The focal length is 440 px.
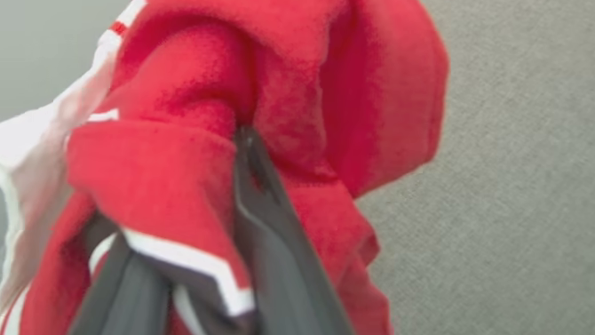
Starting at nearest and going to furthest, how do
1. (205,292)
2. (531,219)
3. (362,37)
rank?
(205,292) → (362,37) → (531,219)

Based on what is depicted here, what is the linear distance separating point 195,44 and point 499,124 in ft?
0.898

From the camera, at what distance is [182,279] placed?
69 millimetres

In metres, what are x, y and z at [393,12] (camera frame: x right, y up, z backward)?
(0.020, 0.032, -0.094)

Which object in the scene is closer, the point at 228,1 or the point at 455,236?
the point at 228,1

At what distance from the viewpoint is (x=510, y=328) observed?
254 mm

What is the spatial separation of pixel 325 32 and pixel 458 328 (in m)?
0.214

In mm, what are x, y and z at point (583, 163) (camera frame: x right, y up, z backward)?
(163, 4, -292)

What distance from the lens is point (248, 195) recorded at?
0.266 feet

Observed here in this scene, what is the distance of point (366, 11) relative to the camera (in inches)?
3.58

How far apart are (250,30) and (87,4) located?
0.484m

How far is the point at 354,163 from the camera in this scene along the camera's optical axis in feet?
0.357

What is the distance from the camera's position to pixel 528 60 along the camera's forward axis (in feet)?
1.106

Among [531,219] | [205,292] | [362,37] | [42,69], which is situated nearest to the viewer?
[205,292]

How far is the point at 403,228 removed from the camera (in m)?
0.287

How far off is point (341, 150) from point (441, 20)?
311 millimetres

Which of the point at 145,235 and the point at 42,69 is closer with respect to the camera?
the point at 145,235

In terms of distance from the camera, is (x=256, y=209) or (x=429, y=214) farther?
(x=429, y=214)

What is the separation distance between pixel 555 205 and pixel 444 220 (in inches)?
2.28

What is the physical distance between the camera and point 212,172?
0.079m

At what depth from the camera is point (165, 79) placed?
0.266 feet

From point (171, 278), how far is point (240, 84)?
4.0 cm

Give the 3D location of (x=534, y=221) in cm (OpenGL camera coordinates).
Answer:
(12.8, -2.8, -27.8)
